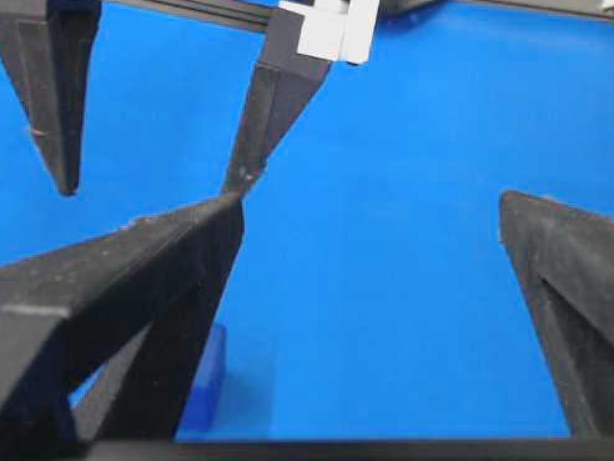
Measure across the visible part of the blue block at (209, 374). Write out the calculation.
Physical size ≈ 5.1 cm
Edges: (194, 430), (223, 326)
Apparent size = √((223 − 194)² + (430 − 326)²) = 108 px
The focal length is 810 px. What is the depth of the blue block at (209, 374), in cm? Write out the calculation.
Depth = focal length × physical size / apparent size = 810 × 5.1 / 108 = 38.2 cm
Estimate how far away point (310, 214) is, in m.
0.529
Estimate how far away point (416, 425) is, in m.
0.426
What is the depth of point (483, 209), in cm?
56.2
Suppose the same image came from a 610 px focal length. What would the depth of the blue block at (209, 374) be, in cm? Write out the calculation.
Depth = focal length × physical size / apparent size = 610 × 5.1 / 108 = 28.8 cm
